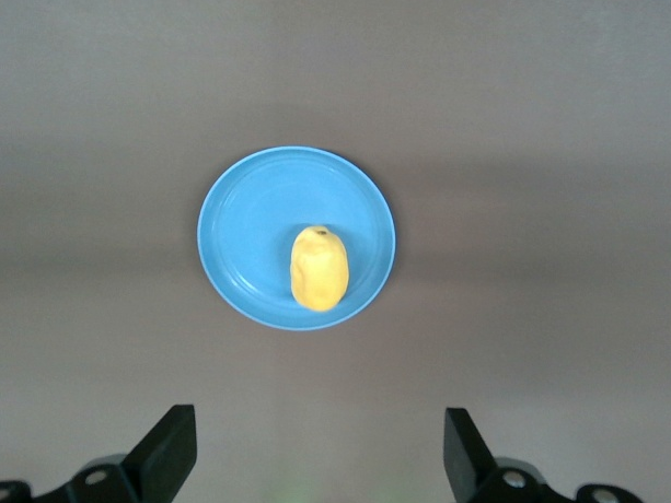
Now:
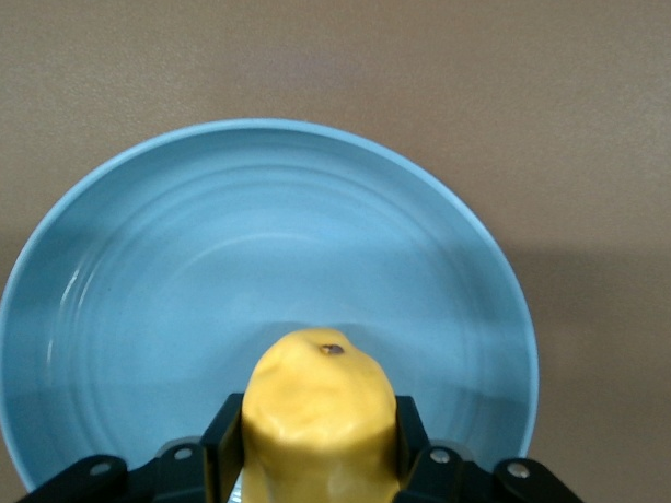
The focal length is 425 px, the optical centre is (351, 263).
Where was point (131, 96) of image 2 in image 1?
[238, 129]
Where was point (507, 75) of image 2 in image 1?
[386, 120]
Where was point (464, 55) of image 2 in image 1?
[369, 112]
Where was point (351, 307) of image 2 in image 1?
[327, 211]
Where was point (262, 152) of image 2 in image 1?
[292, 154]
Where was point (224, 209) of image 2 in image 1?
[277, 174]
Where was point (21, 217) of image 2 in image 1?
[194, 177]
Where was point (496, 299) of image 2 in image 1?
[380, 208]
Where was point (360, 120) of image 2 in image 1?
[329, 138]
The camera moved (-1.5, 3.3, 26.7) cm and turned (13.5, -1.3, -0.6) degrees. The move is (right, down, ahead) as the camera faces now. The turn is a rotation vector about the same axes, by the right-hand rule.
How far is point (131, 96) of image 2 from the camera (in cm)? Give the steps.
In image 1: (238, 129)
Lens distortion: small
Without the rotation = (238, 129) rotated by (-13.5, 1.3, 0.6) degrees = (254, 233)
Shift in y = 233 - 96 = 137 px
Pixels from centre = 233 - 263 = -30 px
Depth = (focal length · move down - pixels from centre · move ahead) / shift = (425 · 3.3 - (-30) · 26.7) / 137 = (1402.5 - (-801)) / 137 = 2203.5 / 137 = 16.1 cm
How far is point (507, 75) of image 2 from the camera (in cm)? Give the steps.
In image 1: (386, 120)
Lens distortion: small
Without the rotation = (386, 120) rotated by (-13.5, 1.3, 0.6) degrees = (395, 225)
Shift in y = 225 - 75 = 150 px
Pixels from centre = 225 - 263 = -38 px
Depth = (focal length · move down - pixels from centre · move ahead) / shift = (425 · 3.3 - (-38) · 26.7) / 150 = (1402.5 - (-1014.6)) / 150 = 2417.1 / 150 = 16.1 cm
